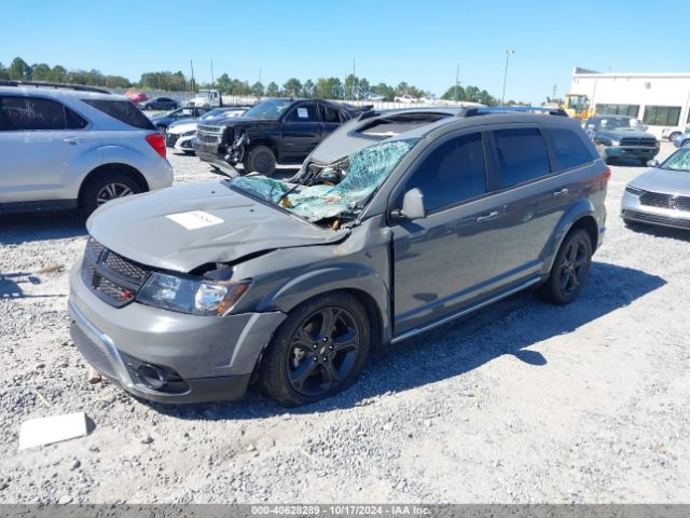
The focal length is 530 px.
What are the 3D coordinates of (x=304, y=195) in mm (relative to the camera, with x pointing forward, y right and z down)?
(4082, -309, -482)

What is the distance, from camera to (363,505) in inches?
101

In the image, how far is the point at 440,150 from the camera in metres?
3.88

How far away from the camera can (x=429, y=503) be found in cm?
260

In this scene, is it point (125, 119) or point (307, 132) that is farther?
point (307, 132)

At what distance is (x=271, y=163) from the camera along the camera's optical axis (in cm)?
1226

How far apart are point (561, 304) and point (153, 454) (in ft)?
13.0

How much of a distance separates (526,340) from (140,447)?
120 inches

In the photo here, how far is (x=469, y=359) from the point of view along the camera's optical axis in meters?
4.05

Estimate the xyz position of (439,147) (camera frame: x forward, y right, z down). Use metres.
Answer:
(3.88, 0.68, -0.81)

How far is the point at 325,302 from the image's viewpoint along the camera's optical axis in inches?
125

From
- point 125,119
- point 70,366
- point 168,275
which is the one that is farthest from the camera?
point 125,119

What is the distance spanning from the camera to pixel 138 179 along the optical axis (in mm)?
7328

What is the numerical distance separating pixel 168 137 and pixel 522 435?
53.3 feet

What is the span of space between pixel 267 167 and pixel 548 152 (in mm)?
8358

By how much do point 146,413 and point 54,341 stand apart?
1.35m

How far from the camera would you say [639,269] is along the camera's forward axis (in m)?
6.61

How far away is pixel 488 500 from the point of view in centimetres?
265

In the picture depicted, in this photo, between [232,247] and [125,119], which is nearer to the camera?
[232,247]

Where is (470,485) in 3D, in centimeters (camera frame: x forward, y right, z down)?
(274, 65, 116)

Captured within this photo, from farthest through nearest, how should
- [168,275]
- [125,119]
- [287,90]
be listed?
1. [287,90]
2. [125,119]
3. [168,275]

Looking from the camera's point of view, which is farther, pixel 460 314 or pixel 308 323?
pixel 460 314

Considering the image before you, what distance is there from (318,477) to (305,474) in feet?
0.24
